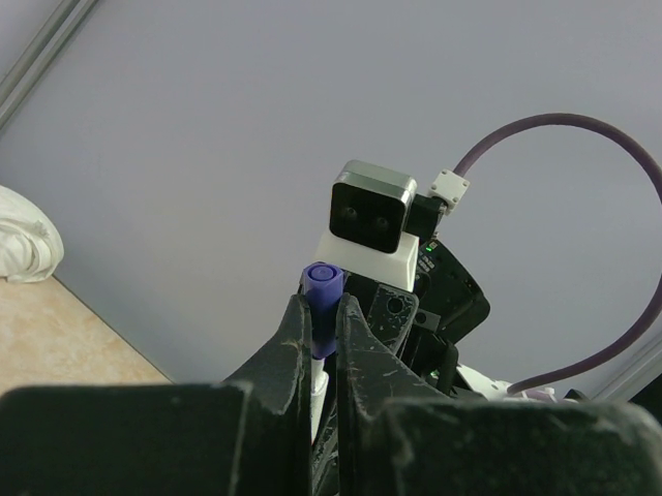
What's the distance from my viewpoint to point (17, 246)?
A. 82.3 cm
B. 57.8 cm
B.
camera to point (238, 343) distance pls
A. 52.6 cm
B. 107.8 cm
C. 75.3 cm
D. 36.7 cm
C.
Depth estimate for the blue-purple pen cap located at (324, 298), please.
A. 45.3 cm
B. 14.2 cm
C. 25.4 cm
B.
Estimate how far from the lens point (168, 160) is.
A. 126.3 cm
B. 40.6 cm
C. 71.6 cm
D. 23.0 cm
C.
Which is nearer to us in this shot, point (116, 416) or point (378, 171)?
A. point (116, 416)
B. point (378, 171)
A.
